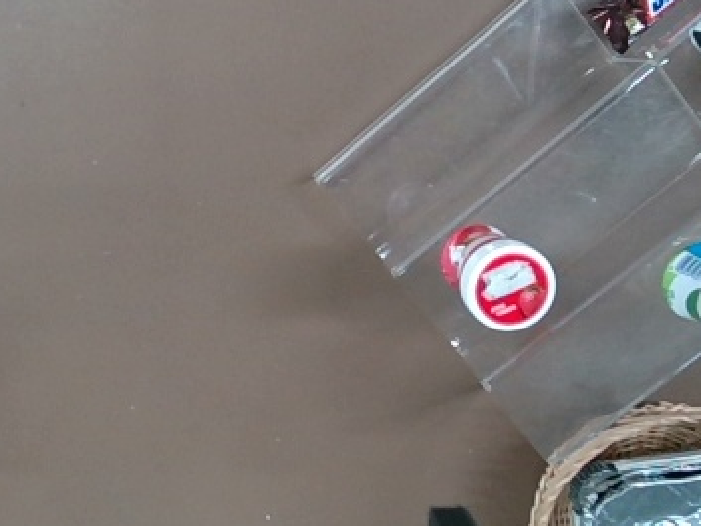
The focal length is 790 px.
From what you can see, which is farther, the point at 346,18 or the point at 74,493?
the point at 74,493

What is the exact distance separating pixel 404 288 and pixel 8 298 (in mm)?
313

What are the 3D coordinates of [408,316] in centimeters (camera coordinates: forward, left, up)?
(63.4, -4.5, -4.2)

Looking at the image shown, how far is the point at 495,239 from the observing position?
1.499ft

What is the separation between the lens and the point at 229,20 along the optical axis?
56.9 centimetres

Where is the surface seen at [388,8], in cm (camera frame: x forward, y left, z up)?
(57.8, -2.7, 18.6)

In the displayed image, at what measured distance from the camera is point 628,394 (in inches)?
23.03

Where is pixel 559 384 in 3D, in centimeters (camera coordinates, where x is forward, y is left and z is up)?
(61.7, -15.4, -9.1)

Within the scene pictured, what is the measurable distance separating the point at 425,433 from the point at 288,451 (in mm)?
113

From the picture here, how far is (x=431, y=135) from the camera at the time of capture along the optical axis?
601 millimetres

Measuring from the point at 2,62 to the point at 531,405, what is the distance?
18.73 inches

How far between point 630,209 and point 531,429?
18.4cm

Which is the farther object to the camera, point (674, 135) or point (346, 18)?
point (674, 135)

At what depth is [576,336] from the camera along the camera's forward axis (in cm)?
60.9

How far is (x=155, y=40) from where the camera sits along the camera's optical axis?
0.57 meters

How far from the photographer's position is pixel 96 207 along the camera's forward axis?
0.59 meters

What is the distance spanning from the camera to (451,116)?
0.60m

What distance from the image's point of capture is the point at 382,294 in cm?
62.7

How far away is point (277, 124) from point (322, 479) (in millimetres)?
295

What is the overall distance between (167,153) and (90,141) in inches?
2.36
